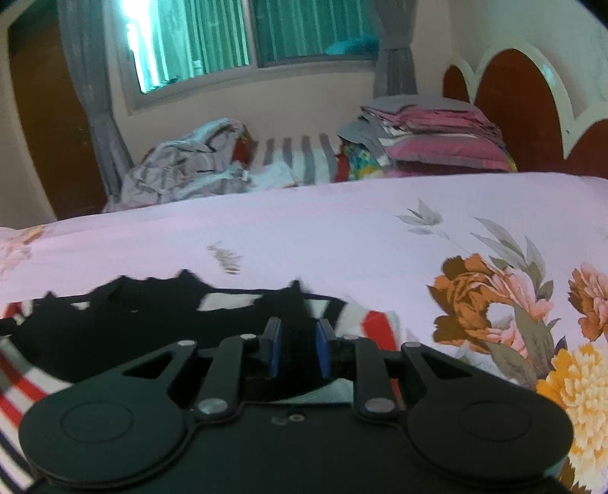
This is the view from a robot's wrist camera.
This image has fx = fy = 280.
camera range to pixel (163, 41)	1.28 m
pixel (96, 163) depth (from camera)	1.56 m
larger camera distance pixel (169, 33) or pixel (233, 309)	pixel (169, 33)
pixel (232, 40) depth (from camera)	1.31 m
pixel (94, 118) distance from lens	1.30 m
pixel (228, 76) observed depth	1.39 m
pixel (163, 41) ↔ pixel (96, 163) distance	0.98 m
